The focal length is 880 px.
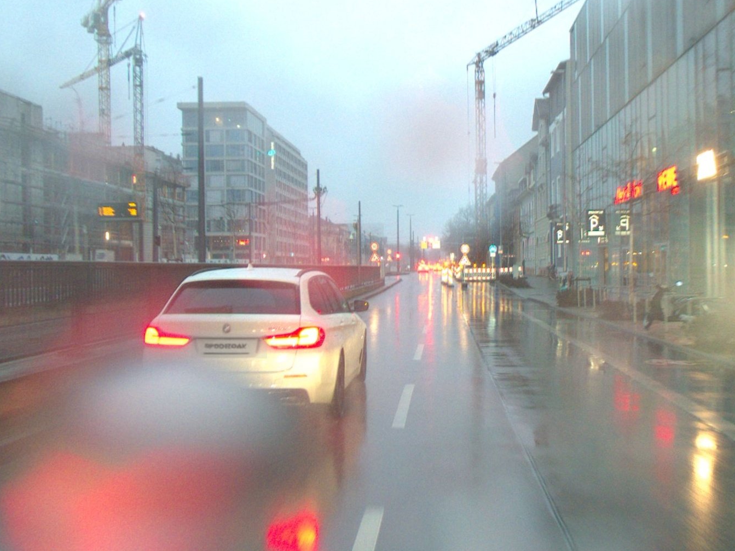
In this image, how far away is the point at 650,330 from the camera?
22.3 meters

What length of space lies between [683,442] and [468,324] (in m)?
56.0

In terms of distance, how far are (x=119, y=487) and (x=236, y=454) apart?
0.94 metres

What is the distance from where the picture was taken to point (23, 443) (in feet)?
24.0

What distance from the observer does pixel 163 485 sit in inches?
284

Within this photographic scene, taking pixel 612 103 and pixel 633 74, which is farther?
pixel 612 103

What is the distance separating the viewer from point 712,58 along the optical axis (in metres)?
16.9

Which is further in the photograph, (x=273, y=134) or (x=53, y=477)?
(x=273, y=134)

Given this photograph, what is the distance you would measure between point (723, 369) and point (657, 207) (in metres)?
10.9

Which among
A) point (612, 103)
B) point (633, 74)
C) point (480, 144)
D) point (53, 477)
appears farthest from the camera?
point (480, 144)

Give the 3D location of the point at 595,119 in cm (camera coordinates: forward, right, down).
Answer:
(5289, 1385, -909)

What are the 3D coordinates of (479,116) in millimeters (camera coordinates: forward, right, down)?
(63006, 8064, -10924)

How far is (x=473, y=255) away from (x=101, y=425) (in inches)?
2266

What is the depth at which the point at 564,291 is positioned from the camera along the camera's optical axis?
40604 millimetres

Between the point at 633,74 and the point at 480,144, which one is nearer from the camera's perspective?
the point at 633,74

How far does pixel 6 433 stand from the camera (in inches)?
305

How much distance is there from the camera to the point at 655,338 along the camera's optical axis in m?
19.9

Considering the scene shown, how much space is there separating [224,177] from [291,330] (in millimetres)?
1316

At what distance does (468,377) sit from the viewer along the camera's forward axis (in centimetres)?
6353

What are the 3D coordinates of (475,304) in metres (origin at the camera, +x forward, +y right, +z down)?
(77.45, 9.49, 2.44)

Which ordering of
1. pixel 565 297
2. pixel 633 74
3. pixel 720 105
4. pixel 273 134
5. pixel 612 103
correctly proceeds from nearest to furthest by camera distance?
pixel 273 134 → pixel 720 105 → pixel 565 297 → pixel 633 74 → pixel 612 103

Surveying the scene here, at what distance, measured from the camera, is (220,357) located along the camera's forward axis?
7.32 metres

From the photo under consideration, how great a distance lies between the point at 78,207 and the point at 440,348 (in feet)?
130
